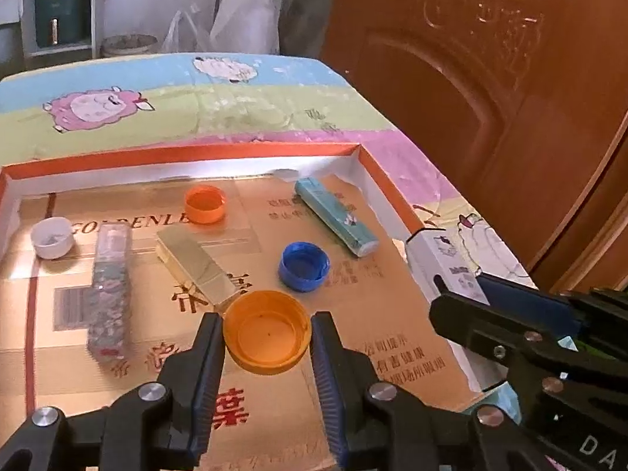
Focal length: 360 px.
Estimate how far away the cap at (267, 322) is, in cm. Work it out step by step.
Physical size ~ 2.9 cm
Opposite edges: (267, 290), (267, 374)
Apparent size = 374 - 290 = 84 px
Depth = focal length * physical size / apparent size = 360 * 2.9 / 84 = 12.4 cm
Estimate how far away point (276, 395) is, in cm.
17.2
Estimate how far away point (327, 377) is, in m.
0.09
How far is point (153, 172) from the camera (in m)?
0.26
